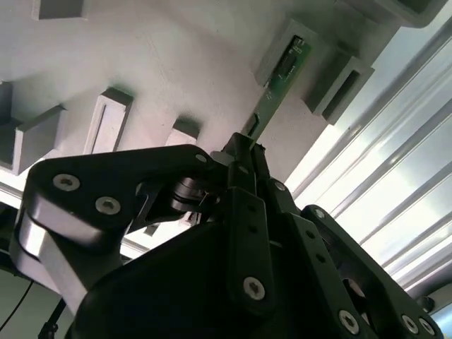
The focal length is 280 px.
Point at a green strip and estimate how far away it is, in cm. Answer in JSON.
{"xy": [291, 63], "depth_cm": 14.8}
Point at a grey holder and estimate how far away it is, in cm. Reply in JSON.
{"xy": [25, 141], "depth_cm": 16.0}
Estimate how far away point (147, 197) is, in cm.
9.6
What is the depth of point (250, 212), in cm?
9.0
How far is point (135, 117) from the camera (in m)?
0.18
